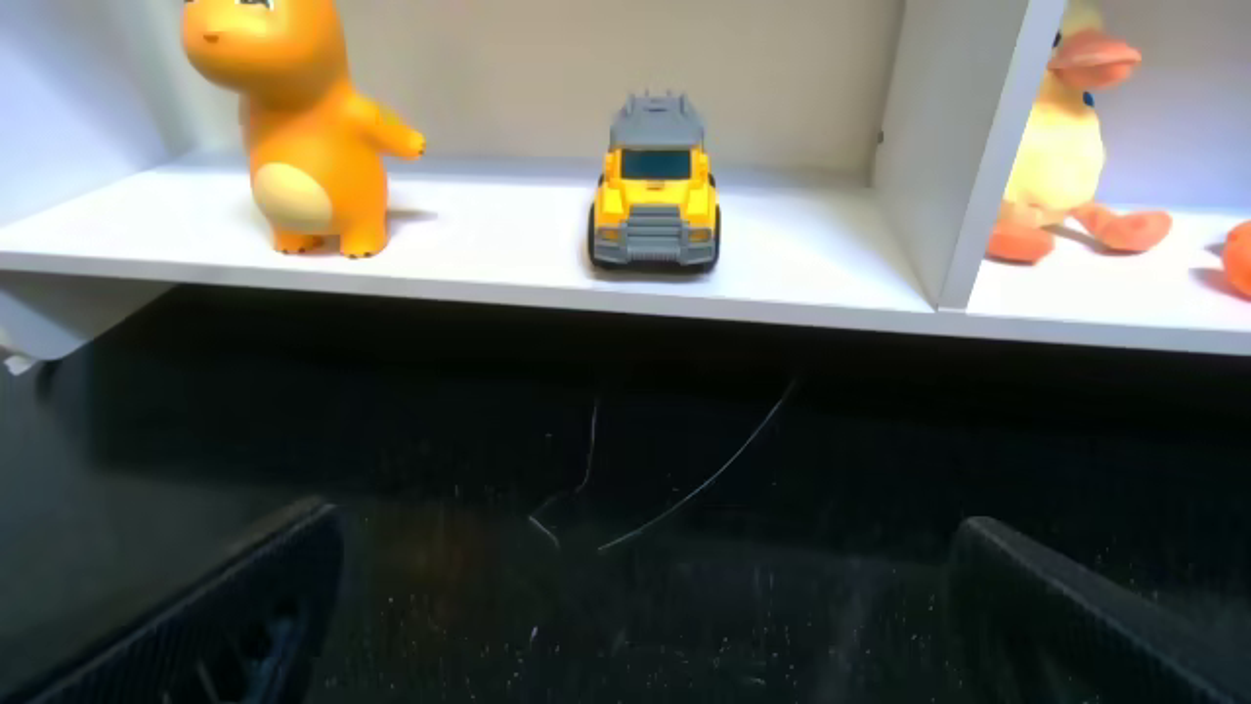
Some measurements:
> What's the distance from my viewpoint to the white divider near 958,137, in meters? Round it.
0.27m from the camera.
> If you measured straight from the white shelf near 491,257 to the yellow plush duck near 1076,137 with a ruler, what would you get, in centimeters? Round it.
My estimate is 30cm.
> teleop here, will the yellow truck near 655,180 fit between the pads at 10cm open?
yep
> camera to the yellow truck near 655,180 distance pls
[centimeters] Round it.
That's 29cm.
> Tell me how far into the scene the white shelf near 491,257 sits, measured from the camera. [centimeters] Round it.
It's 33cm away.
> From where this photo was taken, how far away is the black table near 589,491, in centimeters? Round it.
Estimated at 31cm.
